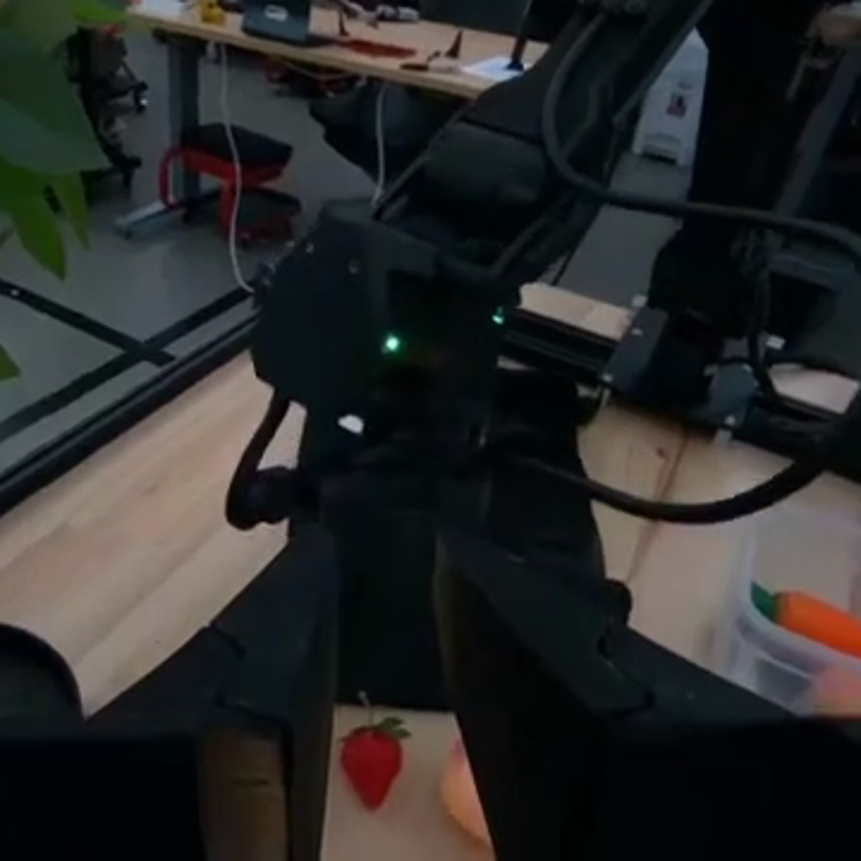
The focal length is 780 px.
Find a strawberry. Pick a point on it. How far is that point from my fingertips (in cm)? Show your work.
Where the fingertips would meet: at (390, 573), depth ≈ 11.0 cm
Strawberry: at (374, 742), depth ≈ 39.8 cm
Forward = object depth - fingertip depth = 39.8 - 11.0 = 28.8 cm
Right of the fingertips ≈ 1.9 cm
Down from the fingertips ≈ 13.8 cm
Total distance = √(forward² + right² + down²) = √(28.8² + 1.9² + 13.8²) = 32.0 cm
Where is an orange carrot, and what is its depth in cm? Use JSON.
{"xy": [809, 618], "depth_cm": 46.7}
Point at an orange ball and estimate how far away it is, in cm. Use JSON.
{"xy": [453, 788], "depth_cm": 37.7}
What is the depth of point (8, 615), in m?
0.480
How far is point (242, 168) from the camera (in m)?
2.901
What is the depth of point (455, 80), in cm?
210.3
